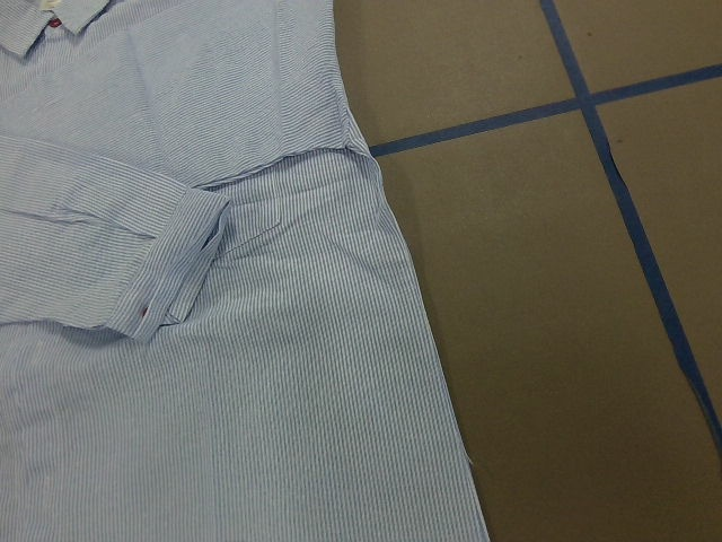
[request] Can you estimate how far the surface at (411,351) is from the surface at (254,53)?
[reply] 28.7 centimeters
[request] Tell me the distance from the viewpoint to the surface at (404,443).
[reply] 31.3 centimeters
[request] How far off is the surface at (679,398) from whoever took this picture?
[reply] 30.0 centimeters
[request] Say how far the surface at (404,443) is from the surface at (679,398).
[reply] 16.1 centimeters
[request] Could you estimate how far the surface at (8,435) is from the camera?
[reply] 35.4 centimeters
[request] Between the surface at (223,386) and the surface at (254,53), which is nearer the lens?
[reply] the surface at (223,386)
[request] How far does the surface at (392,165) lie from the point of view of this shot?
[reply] 38.3 centimeters
